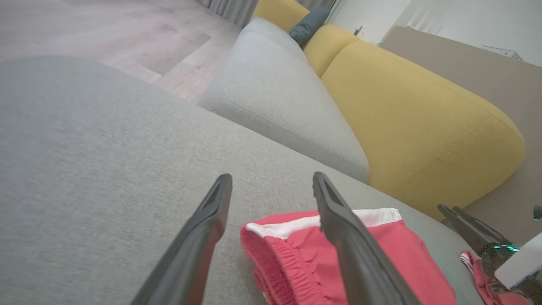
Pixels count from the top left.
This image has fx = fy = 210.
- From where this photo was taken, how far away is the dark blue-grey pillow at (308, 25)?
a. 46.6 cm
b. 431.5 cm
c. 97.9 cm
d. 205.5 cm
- d
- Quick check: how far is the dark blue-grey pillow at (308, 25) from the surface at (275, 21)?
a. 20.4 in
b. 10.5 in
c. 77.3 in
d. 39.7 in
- a
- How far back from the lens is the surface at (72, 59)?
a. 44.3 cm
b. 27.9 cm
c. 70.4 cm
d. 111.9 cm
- b
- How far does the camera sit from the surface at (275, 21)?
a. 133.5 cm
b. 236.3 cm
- b
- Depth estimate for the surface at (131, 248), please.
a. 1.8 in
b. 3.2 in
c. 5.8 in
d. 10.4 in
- c
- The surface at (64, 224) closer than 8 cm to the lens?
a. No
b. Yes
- a
